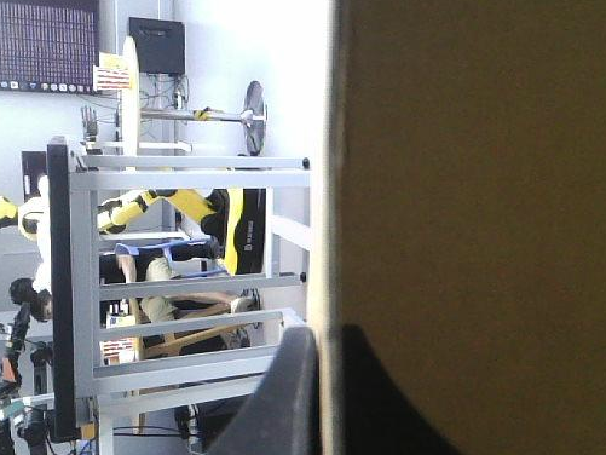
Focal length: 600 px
What's the range from the camera to the surface at (169, 398)?
Roughly 1.92 m.
What's the range from the camera to the surface at (81, 200)?
Roughly 1.57 m.
What's the range from the camera to the surface at (168, 5)?
Roughly 5.38 m.
What's the range from the camera to the surface at (35, 179)?
Roughly 5.18 m.
